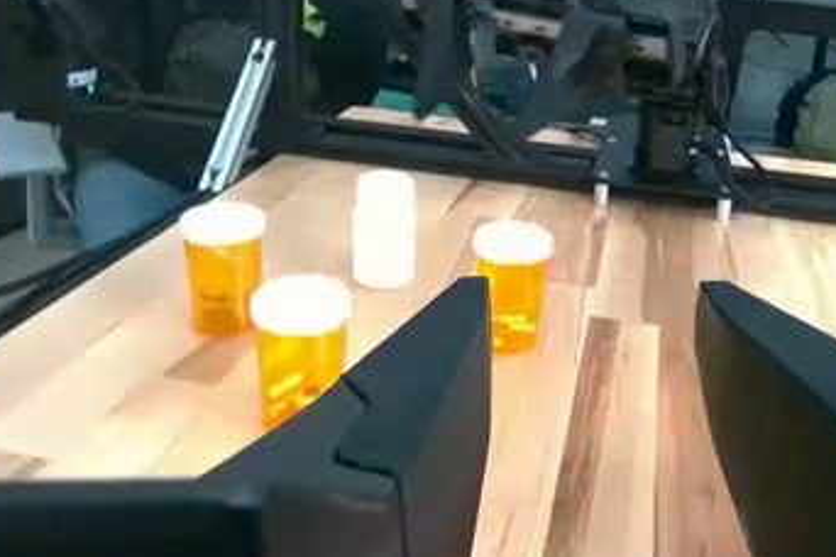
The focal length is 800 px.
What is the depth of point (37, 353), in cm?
42.3
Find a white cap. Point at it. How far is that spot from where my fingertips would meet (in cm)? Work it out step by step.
Where the fingertips would meet: at (607, 309), depth ≈ 10.9 cm
White cap: at (301, 304), depth ≈ 36.9 cm
Ahead = object depth − fingertip depth = 36.9 − 10.9 = 26.0 cm
Right of the fingertips ≈ -11.7 cm
Down from the fingertips ≈ 4.2 cm
Distance = √(ahead² + right² + down²) = √(26.0² + (-11.7)² + 4.2²) = 28.8 cm
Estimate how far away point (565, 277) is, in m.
0.557
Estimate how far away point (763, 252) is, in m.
0.624
